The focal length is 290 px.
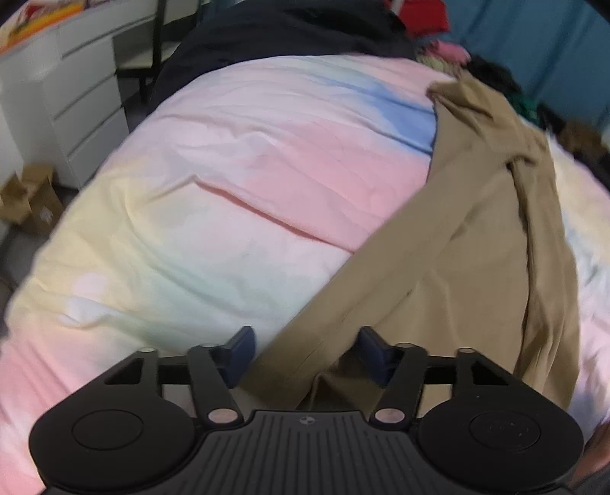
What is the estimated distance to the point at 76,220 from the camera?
17.3cm

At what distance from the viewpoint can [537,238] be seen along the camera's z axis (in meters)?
0.25

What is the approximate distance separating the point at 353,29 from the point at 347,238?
1.505ft

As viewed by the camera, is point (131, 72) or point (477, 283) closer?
point (477, 283)

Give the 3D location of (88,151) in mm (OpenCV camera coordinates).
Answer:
(-780, -392, 732)

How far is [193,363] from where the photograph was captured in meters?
0.08

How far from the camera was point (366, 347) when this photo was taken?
0.12 meters

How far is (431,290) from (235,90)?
0.983 feet

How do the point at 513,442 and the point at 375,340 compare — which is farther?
the point at 375,340

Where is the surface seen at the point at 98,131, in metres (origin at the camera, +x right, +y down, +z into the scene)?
(-0.755, -0.467, 0.738)

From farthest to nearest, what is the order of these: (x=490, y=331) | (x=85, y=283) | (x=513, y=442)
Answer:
(x=490, y=331) > (x=85, y=283) > (x=513, y=442)

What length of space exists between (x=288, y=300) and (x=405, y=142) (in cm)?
24.6

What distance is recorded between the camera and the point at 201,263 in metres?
0.17

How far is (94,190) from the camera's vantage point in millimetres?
187

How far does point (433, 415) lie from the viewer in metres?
0.06

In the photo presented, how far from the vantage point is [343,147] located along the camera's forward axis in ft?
0.88

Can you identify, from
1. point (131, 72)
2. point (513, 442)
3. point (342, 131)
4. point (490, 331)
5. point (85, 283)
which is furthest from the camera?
point (131, 72)

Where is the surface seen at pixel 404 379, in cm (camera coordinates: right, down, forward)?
(2.8, 3.5, 7.5)

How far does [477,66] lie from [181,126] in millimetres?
1456

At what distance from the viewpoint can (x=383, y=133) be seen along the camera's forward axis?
0.30 m

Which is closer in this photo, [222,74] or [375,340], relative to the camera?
[375,340]

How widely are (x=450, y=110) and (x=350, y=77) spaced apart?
0.556ft

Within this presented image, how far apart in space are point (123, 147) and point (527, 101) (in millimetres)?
1580
